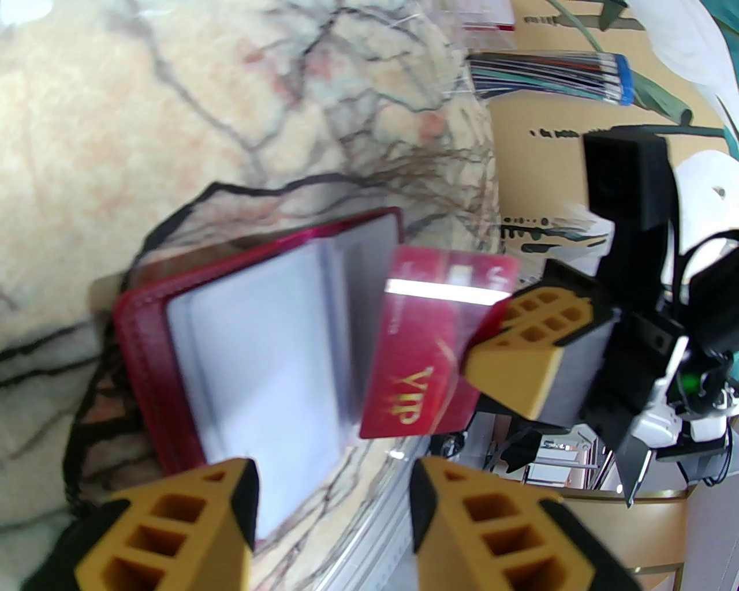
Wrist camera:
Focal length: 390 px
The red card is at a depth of 143 millimeters.
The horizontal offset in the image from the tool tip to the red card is 40 millimeters right.
